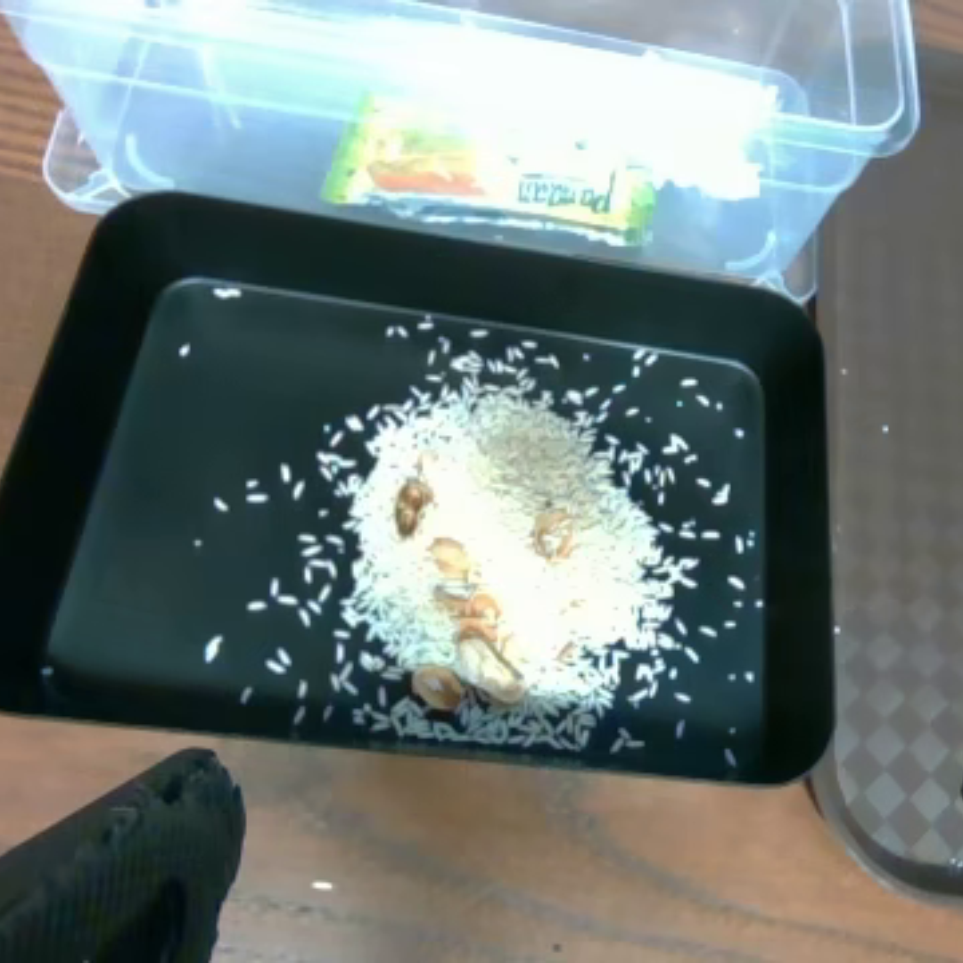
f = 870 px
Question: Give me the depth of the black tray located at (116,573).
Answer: I'd estimate 29.7 centimeters.

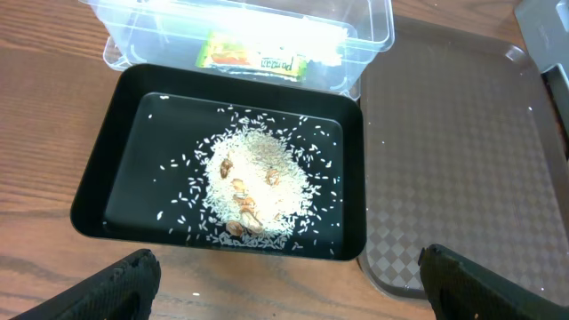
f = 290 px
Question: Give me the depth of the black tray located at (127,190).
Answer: I'd estimate 29.7 centimeters.

